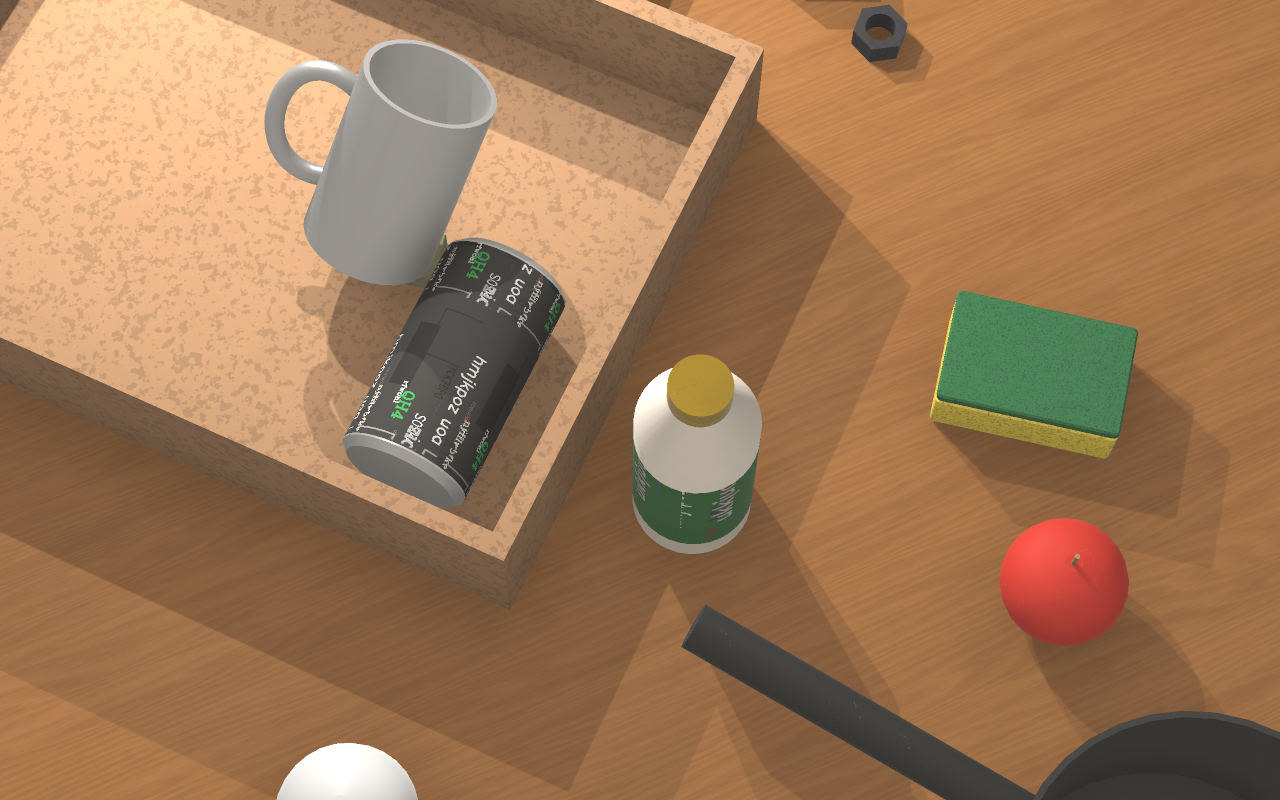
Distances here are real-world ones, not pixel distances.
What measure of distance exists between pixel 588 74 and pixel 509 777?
383mm

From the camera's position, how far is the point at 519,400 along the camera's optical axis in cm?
128.2

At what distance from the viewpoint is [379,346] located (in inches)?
50.88

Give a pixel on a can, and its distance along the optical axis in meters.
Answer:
(455, 372), 1.217 meters

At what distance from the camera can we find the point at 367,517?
1209mm

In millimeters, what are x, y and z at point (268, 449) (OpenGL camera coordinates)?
(-175, -23, -1193)

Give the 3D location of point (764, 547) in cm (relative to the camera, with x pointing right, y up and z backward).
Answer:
(6.2, -7.3, -125.6)

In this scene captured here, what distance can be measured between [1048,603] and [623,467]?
0.224m

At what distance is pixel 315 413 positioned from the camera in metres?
1.278

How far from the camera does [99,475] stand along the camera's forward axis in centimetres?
126.8

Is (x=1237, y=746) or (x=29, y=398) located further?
(x=29, y=398)

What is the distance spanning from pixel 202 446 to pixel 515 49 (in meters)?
0.287

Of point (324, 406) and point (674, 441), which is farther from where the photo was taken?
point (324, 406)

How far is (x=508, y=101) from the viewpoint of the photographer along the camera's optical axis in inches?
53.02

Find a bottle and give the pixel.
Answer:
(695, 455)

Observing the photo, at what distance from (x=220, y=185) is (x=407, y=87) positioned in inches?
5.20

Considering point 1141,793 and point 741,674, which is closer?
point 741,674

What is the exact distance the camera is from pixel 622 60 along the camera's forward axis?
1.331 metres

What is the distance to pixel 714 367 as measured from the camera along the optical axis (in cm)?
113.4
